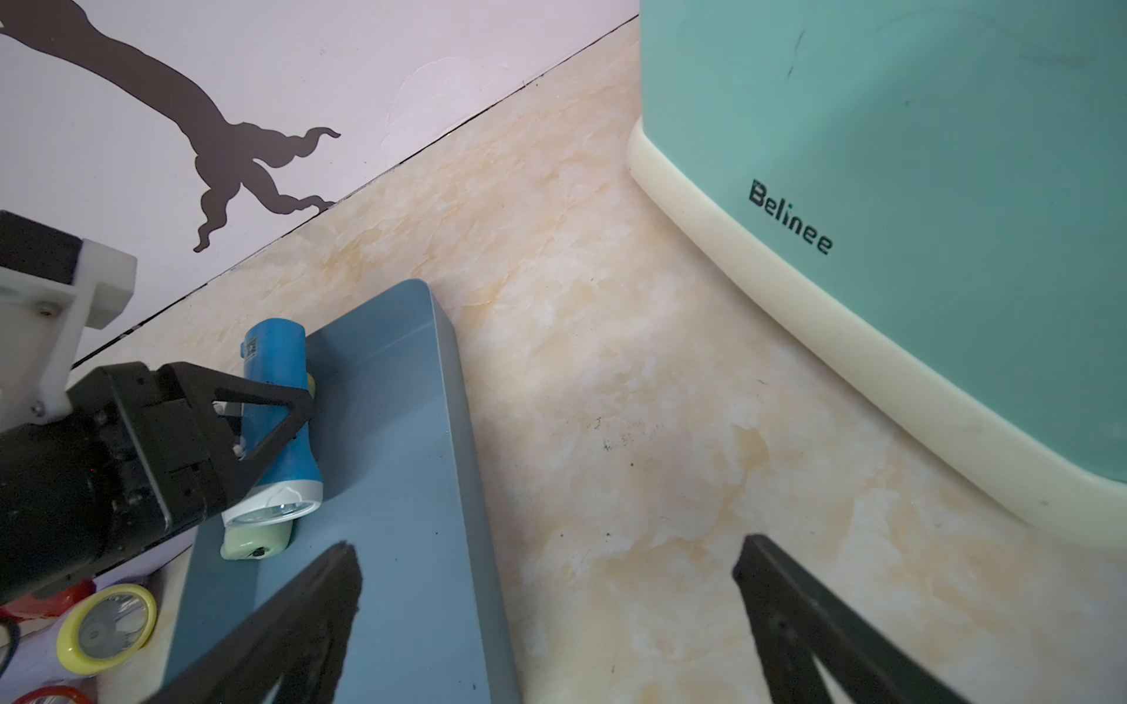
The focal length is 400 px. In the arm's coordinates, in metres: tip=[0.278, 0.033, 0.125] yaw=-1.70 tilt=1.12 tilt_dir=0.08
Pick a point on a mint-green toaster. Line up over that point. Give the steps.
Mint-green toaster: at (914, 182)
Where the gripper would land: (649, 604)
Error right in the picture ≈ 0.115 m
Error up in the picture ≈ 0.094 m
Picture right, in the arm's axes = (cos(yaw), sin(yaw)) = (cos(-1.70), sin(-1.70)) = (-0.129, -0.992)
Picture up, in the arm's axes = (-sin(yaw), cos(yaw)) = (0.992, -0.129)
Move = error right × picture right + error up × picture up = 0.115 × (-0.129, -0.992) + 0.094 × (0.992, -0.129) = (0.078, -0.126) m
Goal = tip + move = (0.278, 0.033) + (0.078, -0.126) = (0.356, -0.093) m
Length of the move = √(0.078² + (-0.126)²) = 0.148 m
Already lined up (within 0.02 m)? 0.148 ≥ 0.02, so no
